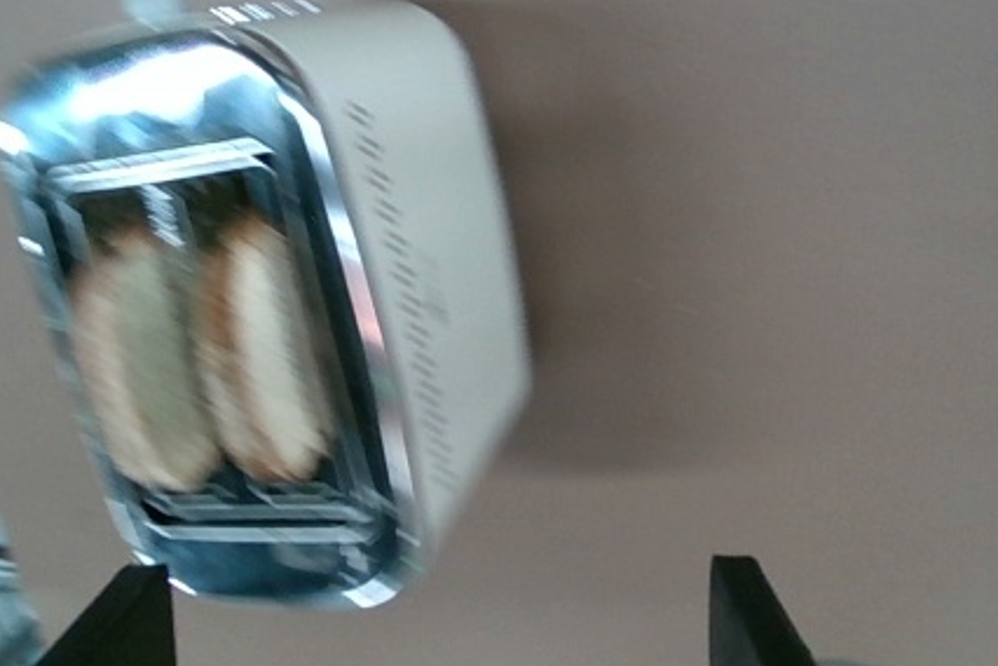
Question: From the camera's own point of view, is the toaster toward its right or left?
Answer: left

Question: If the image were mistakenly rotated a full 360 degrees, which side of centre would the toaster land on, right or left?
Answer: left

